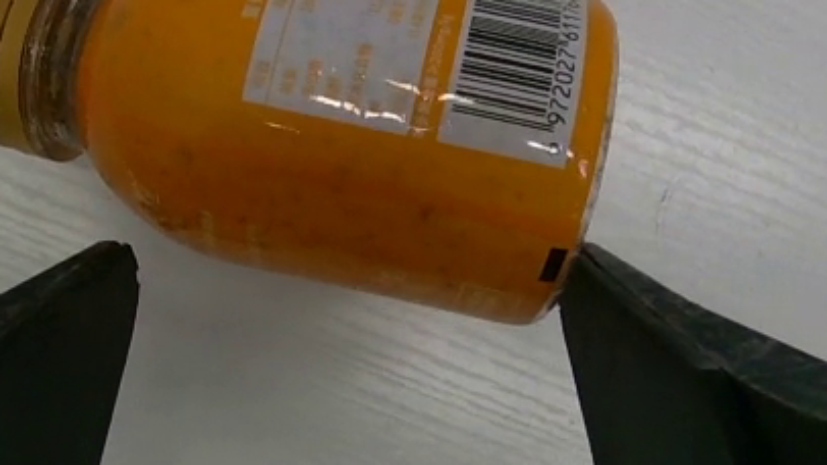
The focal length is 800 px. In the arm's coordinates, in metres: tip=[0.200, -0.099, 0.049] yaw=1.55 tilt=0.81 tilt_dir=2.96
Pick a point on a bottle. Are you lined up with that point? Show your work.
Bottle: at (369, 121)
Spot straight below the gripper: (347, 261)
Gap right in the image ≈ -0.001 m
Gap up in the image ≈ 0.027 m
Image right, in the arm's axes = (cos(yaw), sin(yaw)) = (cos(1.55), sin(1.55)) = (0.021, 1.000)
Image up, in the arm's axes = (-sin(yaw), cos(yaw)) = (-1.000, 0.021)
Move = gap right × image right + gap up × image up = -0.001 × (0.021, 1.000) + 0.027 × (-1.000, 0.021) = (-0.027, 0.000) m
New position = tip + move = (0.200, -0.099) + (-0.027, 0.000) = (0.173, -0.099) m
Distance to move = √((-0.027)² + 0.000²) = 0.027 m
Lined up (within 0.02 m)? 0.027 ≥ 0.02, so no
